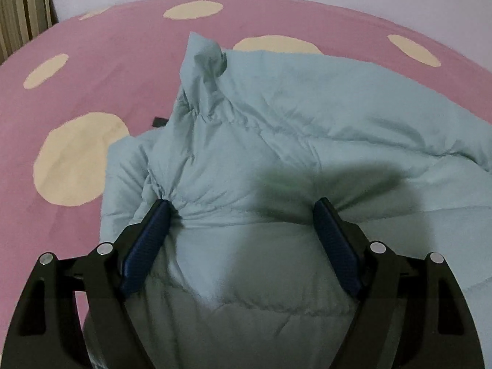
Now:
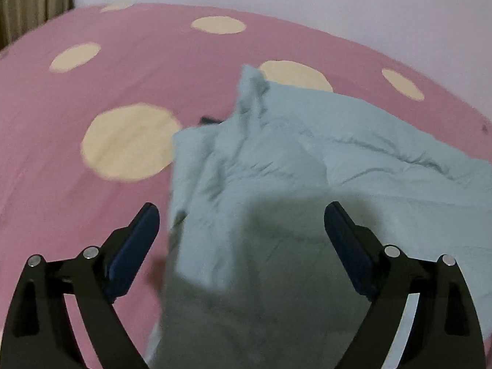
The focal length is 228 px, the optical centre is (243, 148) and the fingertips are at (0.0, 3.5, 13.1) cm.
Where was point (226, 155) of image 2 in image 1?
[161, 171]
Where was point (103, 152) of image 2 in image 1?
[51, 174]
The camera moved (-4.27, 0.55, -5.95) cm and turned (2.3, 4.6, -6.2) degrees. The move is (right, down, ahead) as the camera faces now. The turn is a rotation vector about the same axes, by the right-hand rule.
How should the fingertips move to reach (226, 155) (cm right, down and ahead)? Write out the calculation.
In image 1: (161, 171)
Lens distortion: small
Without the rotation = (161, 171) rotated by (-2.3, -4.6, 6.2) degrees = (137, 171)
Parallax in x = 137 - 226 = -89 px
Pixels from centre = 137 - 243 = -106 px
Depth = (focal length × move right - pixels from centre × move ahead) / parallax = (228 × (-4.27) - (-106) × (-5.95)) / (-89) = (-973.56 - 630.7) / (-89) = -1604.26 / (-89) = 18.0 cm
Right of the camera = (x - centre x) × depth / focal length = (226 - 243) × 18.0 / 228 = -1.3 cm
Down from the camera = (y - centre y) × depth / focal length = (155 - 148) × 18.0 / 228 = 0.6 cm
Offset = (right, down, depth) - fingertips = (-1.3, 0.6, 18.0) - (0.0, 3.5, 13.1) = (-1.3, -2.9, 4.9) cm
Is that point where the fingertips would close? no
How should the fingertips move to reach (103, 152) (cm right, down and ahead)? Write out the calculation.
In image 1: (51, 174)
Lens distortion: too large to triangulate
Depth by eye ≈ 18.8 cm
Right of the camera ≈ -13.4 cm
Down from the camera ≈ 0.5 cm
Offset = (right, down, depth) - fingertips = (-13.4, 0.5, 18.8) - (0.0, 3.5, 13.1) = (-13.4, -3.0, 5.7) cm
Is that point where the fingertips would close? no
